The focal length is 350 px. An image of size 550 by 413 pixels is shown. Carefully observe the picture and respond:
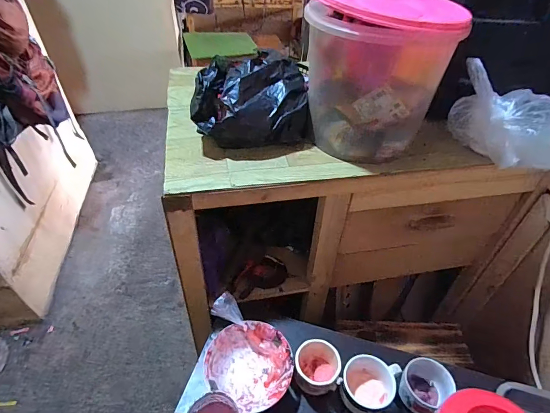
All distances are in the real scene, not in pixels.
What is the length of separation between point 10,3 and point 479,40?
153.7cm

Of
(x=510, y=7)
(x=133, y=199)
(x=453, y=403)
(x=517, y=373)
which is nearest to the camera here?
(x=453, y=403)

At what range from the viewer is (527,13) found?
0.63 m

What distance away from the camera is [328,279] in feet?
2.72

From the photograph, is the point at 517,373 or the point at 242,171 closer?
the point at 242,171

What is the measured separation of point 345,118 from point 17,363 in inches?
63.65

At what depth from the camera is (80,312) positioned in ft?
5.18

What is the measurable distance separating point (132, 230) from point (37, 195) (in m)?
0.51

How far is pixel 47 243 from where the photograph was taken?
168.9cm

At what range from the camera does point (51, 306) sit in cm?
157.0

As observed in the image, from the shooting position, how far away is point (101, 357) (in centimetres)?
144.8

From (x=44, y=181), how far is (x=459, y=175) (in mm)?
1796

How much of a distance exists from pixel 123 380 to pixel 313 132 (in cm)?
126.7

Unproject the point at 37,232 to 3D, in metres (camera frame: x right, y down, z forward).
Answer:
(-1.091, 0.119, 1.616)

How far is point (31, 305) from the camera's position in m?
1.51

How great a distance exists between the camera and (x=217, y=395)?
0.54 meters

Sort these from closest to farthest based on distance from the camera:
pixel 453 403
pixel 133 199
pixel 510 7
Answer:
pixel 453 403 → pixel 510 7 → pixel 133 199

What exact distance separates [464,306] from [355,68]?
0.81 metres

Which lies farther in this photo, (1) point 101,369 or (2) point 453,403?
(1) point 101,369

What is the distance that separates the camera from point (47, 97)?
145.5 centimetres

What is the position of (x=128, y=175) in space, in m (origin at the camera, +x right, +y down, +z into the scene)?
(-0.988, -0.210, 2.375)

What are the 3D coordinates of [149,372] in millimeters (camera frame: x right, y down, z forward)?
(-495, 654, 1384)

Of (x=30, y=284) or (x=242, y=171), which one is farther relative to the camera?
(x=30, y=284)
